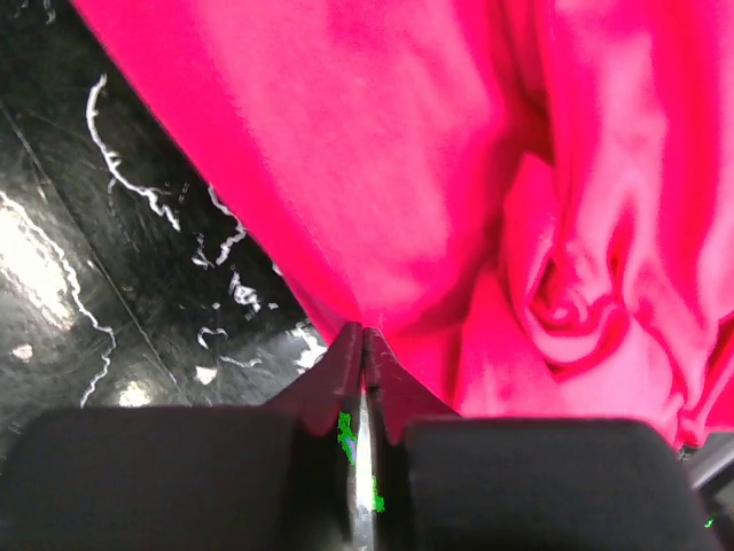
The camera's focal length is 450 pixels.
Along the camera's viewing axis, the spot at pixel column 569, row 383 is 14.9 centimeters out.
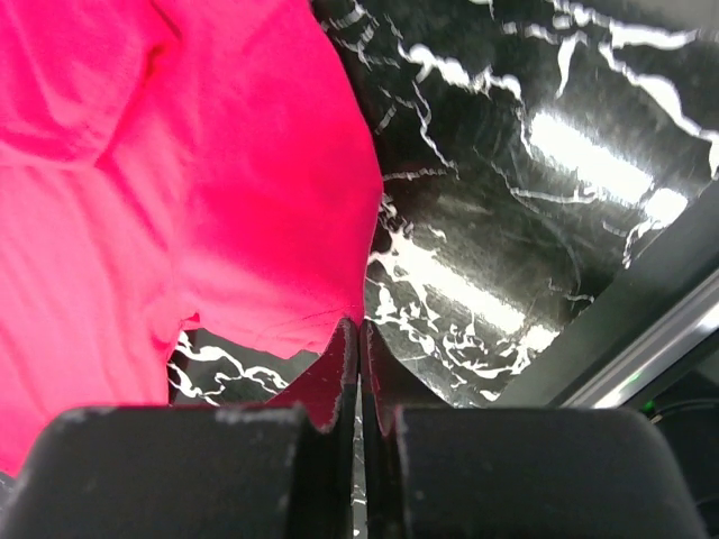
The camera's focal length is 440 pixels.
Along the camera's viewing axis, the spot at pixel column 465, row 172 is 21.5 centimeters out.
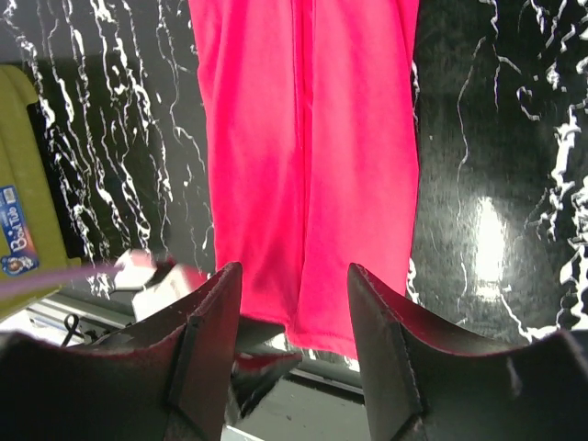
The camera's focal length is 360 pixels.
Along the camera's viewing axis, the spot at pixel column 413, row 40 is 25.4 centimeters out.
